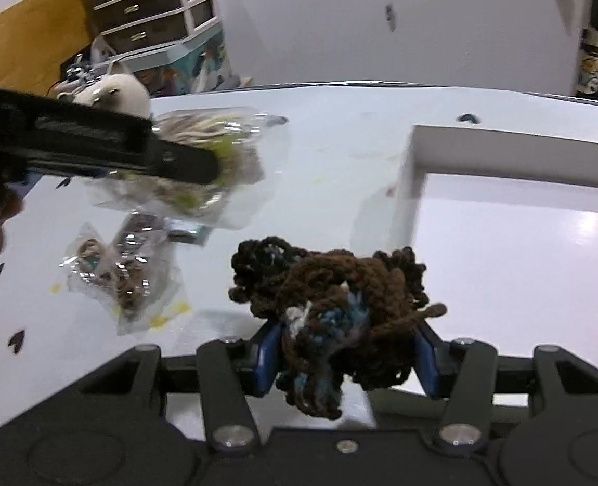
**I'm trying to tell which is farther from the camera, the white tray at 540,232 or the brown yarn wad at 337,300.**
white tray

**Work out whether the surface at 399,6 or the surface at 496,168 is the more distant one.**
surface at 399,6

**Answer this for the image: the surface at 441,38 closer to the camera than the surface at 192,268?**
no

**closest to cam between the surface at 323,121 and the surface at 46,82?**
surface at 323,121

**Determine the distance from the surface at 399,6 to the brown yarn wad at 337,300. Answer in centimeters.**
110.0

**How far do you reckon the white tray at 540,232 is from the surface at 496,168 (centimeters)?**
9.3

